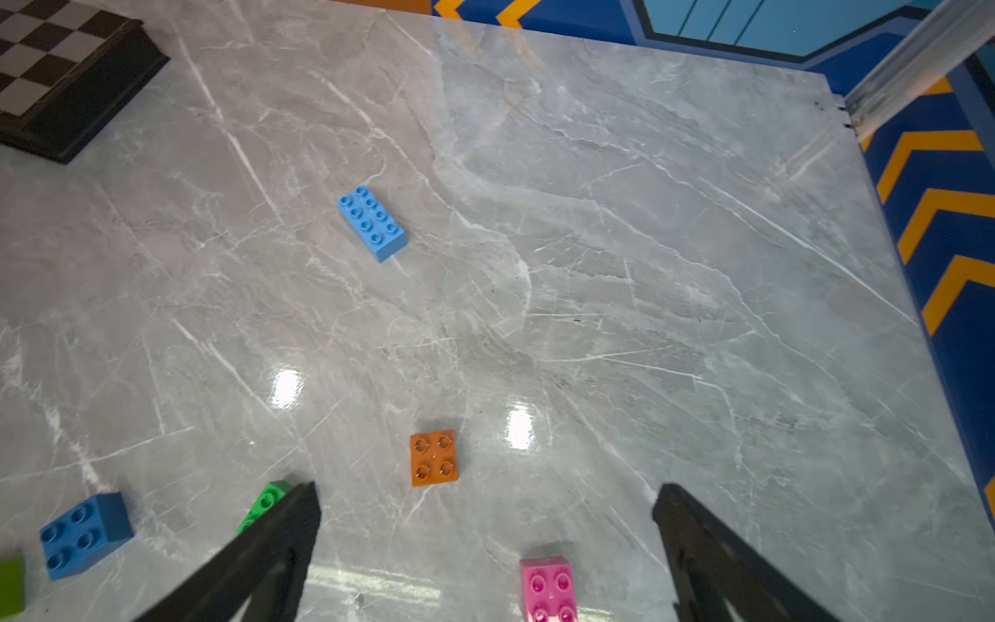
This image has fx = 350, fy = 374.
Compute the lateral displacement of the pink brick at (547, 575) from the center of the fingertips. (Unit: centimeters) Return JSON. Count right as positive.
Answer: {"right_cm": 3.8}
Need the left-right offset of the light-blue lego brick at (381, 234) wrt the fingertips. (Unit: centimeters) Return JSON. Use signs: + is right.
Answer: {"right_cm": -9.6}
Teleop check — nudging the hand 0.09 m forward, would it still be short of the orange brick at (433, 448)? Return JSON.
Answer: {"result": true}
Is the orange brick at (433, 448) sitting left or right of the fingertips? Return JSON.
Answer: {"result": "left"}
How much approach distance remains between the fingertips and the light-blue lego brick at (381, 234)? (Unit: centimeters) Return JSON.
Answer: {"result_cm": 23.9}
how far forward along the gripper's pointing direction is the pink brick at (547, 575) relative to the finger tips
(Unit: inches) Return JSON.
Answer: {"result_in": 2.6}
